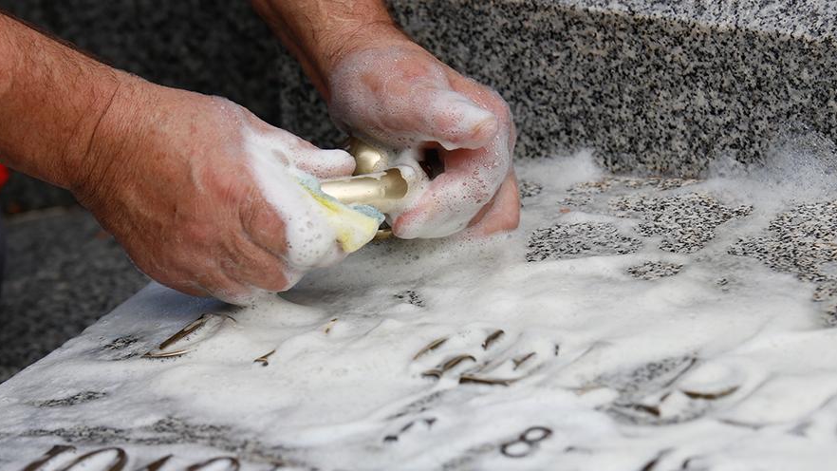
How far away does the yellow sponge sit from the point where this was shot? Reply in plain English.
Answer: 69.7 cm or so.
